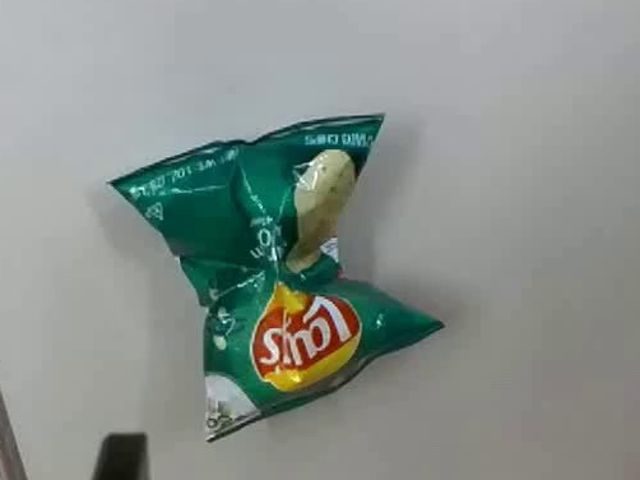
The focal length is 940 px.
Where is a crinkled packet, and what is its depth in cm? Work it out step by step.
Pixel: (241, 199)
Edges: (243, 142), (335, 387)
Span in the image = sqrt((335 - 243)^2 + (387 - 142)^2) = 262 px
Actual span ≈ 12.0 cm
Depth = focal length * actual span / span in the image = 940 * 12.0 / 262 = 43.1 cm
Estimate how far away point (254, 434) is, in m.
0.532
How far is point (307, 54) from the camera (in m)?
0.431
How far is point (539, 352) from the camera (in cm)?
52.0
